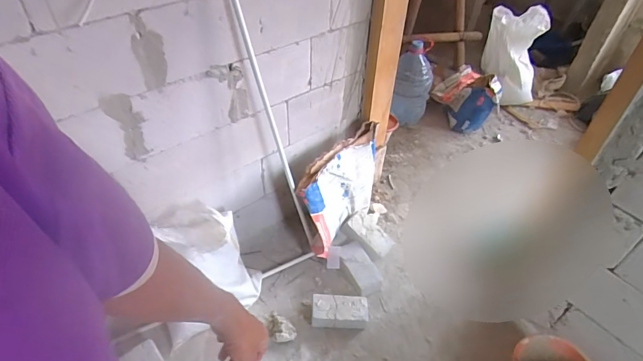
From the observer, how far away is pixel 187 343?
4.280 feet

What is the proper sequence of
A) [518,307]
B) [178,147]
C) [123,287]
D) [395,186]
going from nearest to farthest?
[123,287] < [178,147] < [518,307] < [395,186]

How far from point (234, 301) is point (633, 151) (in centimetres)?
87.7

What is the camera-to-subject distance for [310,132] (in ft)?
4.560

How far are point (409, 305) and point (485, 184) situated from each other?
0.619 meters

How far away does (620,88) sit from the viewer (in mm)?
814

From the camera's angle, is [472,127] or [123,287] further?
[472,127]

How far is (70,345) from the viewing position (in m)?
0.168

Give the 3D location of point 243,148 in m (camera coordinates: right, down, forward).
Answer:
(-0.247, -0.102, 1.275)

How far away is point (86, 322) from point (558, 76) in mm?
2147

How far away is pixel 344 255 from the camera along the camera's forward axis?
1471mm

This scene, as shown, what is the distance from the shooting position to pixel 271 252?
1.549m

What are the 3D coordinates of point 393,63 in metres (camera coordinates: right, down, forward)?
(0.238, -0.386, 1.334)

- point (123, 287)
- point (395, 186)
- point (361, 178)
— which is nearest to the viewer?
point (123, 287)

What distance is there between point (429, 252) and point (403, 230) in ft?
0.442

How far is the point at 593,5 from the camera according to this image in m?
1.912

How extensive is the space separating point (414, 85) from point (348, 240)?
736 millimetres

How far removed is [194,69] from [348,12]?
1.468 ft

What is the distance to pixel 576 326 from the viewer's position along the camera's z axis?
1.181m

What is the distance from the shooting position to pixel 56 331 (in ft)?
0.535

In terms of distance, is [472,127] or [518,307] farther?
[472,127]

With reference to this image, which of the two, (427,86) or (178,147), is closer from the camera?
(178,147)

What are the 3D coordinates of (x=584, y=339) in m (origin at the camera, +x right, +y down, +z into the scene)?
(0.762, 0.460, 1.168)
